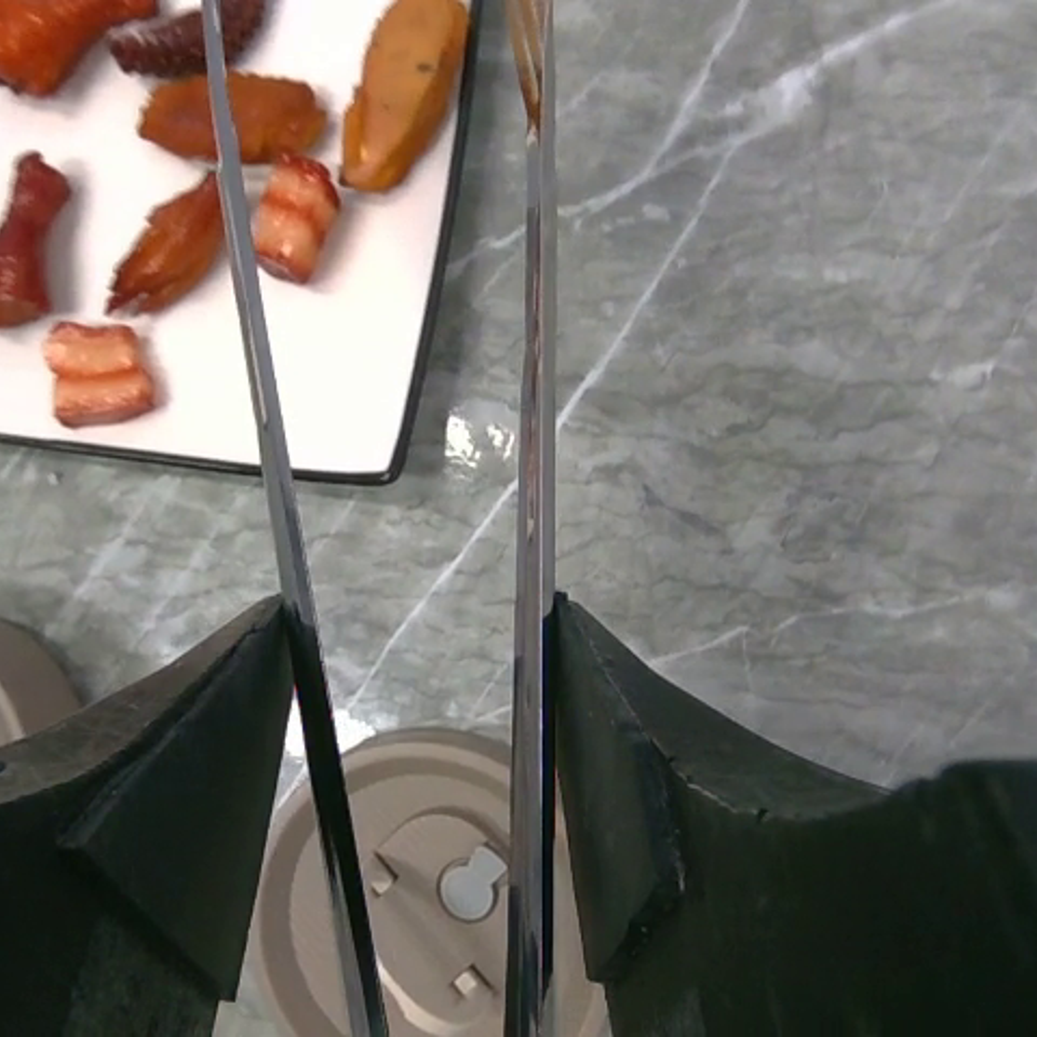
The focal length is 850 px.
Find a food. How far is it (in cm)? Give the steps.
Pixel: (400, 102)
Edge pixels: (361, 78), (445, 108)
Size in pixels = √((445 - 361)² + (108 - 78)²) = 89 px
Actual size ≈ 2.8 cm
Distance from the camera = focal length × actual size / size in pixels = 850 × 2.8 / 89 = 26.7 cm
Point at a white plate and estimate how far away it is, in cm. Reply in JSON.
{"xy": [348, 333], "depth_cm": 27.4}
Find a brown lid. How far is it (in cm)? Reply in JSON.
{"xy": [428, 789], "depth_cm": 26.2}
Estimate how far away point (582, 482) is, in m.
0.27
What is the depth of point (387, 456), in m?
0.26
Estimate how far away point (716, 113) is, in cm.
26.9
